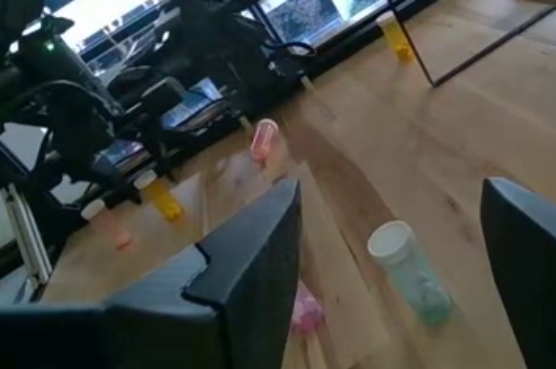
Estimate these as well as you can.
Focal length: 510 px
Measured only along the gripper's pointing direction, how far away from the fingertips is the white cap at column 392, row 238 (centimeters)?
14.6cm.
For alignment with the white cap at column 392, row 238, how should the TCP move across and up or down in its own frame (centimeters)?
1.1cm right; 11.1cm down.
